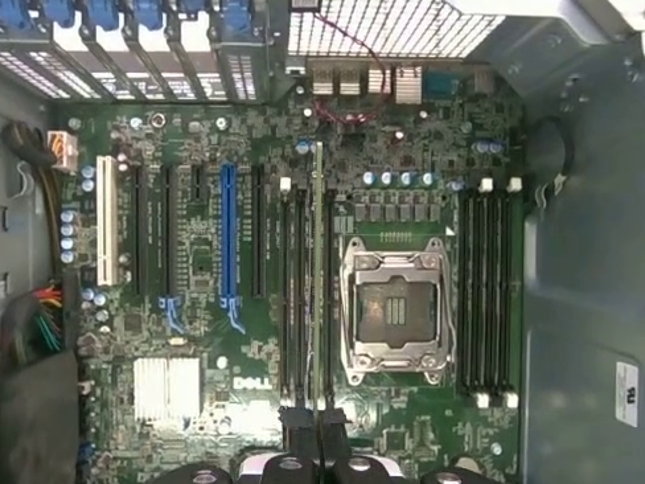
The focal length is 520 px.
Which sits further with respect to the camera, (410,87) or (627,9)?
(410,87)

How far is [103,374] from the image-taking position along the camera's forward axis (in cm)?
34.9

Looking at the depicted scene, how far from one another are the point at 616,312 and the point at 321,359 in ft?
0.595

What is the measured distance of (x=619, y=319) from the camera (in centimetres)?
26.7

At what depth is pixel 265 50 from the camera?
263 mm

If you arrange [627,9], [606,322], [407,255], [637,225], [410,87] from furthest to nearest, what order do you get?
[407,255], [410,87], [606,322], [637,225], [627,9]

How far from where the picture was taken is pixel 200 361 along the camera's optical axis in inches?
13.94

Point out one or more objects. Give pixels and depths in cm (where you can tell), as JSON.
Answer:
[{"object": "ram", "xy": [317, 271]}, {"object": "finned silver heat sink", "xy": [167, 389], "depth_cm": 34.7}]

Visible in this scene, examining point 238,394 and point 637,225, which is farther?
point 238,394

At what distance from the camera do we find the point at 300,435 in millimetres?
130

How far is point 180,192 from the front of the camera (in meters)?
0.356

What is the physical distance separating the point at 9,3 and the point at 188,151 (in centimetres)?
14.5

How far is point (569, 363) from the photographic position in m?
0.318

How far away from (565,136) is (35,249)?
1.108ft

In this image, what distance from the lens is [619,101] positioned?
0.270 m

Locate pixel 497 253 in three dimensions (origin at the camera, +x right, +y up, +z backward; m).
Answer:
(0.123, -0.008, -0.374)

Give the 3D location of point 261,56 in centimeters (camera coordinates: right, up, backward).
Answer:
(-3.2, 9.5, -26.9)

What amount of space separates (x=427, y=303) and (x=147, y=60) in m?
0.237
